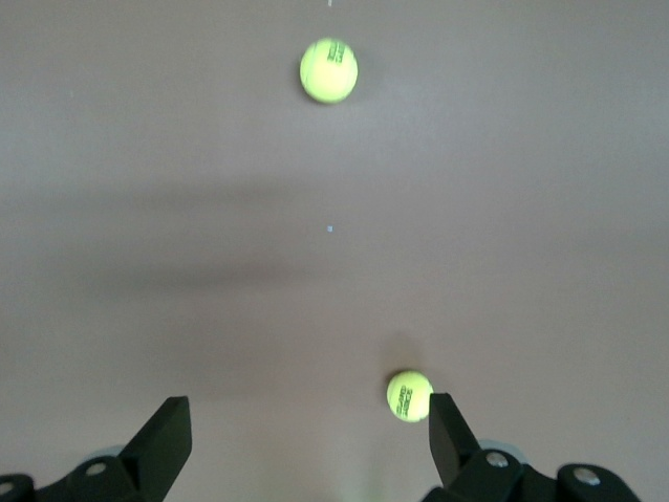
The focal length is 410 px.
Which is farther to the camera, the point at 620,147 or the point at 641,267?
the point at 641,267

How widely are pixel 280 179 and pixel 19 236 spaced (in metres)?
0.360

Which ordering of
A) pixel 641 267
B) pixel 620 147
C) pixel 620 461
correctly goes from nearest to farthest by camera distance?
1. pixel 620 147
2. pixel 641 267
3. pixel 620 461

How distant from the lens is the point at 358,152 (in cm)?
54.6

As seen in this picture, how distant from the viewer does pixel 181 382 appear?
61.0 cm

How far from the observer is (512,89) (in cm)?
53.8

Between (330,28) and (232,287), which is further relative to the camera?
(232,287)

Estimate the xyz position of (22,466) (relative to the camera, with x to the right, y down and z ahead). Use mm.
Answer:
(-483, 335, 626)

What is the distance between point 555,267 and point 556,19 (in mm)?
339

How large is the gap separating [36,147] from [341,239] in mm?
413

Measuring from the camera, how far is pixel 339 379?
2.055 feet

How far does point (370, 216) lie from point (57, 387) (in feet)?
1.732

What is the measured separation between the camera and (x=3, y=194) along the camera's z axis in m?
0.530

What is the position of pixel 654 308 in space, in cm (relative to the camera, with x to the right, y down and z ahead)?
(50.7, 9.1, 63.1)

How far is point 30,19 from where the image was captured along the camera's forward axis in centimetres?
48.5

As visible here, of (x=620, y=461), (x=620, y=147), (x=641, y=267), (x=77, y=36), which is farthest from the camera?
(x=620, y=461)

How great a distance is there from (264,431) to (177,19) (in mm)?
594

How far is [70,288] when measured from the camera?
0.566m

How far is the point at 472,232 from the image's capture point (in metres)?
0.582

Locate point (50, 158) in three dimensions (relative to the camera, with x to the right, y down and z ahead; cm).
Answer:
(-36.7, -11.9, 52.3)

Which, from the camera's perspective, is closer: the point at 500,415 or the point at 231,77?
the point at 231,77

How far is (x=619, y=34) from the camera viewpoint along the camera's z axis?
0.530m

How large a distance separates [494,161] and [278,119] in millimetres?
300
